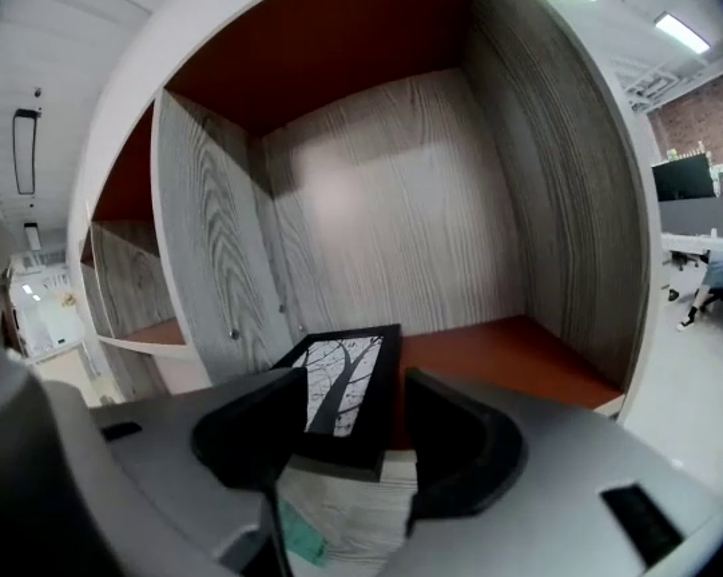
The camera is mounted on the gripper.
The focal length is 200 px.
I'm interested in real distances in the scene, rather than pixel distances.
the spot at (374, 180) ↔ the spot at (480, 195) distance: 0.097 m
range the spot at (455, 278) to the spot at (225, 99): 0.267 m
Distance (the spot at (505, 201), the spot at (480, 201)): 0.024 m
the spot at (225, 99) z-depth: 0.111 m
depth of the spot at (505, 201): 0.151 m
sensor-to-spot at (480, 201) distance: 0.157 m
